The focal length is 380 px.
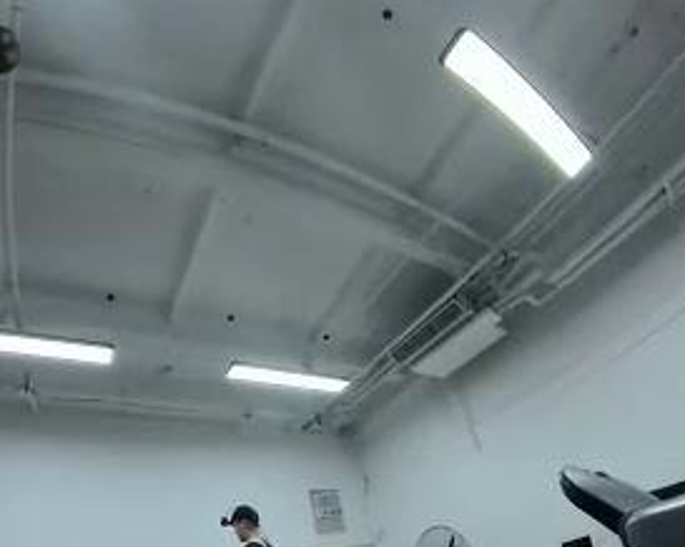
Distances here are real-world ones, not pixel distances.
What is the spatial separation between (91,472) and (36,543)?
0.888 m

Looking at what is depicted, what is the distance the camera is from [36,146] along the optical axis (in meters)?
1.844

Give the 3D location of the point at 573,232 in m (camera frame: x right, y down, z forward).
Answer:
(2.208, -0.489, 3.592)

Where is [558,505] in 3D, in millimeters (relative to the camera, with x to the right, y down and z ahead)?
(2033, 1908, 2802)

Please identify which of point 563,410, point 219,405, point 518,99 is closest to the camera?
point 518,99

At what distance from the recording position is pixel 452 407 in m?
4.090

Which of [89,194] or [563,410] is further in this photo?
[563,410]

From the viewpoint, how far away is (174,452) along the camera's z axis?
11.553ft

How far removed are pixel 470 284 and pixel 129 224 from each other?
2.935 m

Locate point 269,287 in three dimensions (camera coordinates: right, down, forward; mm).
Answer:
(-643, 109, 3383)

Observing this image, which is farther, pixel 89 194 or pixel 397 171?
pixel 397 171

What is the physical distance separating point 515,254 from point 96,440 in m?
4.206

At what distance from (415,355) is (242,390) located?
1998mm

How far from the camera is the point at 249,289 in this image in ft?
10.952

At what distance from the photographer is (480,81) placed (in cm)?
184.9

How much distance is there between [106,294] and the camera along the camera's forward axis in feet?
9.288

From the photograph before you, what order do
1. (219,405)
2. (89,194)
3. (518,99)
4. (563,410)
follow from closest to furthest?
(518,99) < (89,194) < (563,410) < (219,405)

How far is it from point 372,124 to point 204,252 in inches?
61.26

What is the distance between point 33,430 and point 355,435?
4.184 m

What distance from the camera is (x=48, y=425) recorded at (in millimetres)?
2903

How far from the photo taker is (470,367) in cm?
411.0

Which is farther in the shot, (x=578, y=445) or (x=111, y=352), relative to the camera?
(x=578, y=445)

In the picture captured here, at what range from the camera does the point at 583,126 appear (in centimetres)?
286.8
